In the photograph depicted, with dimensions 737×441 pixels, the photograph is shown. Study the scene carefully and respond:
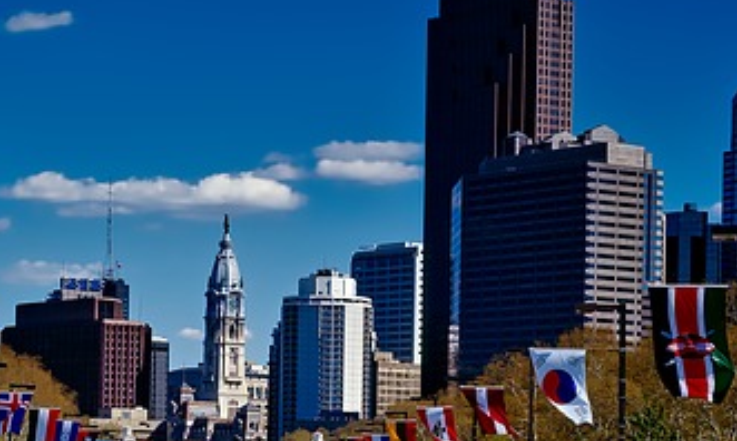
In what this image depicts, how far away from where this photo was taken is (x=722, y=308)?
147ft

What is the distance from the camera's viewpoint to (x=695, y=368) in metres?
44.4

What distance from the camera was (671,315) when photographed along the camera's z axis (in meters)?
44.7

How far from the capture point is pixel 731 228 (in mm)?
44257
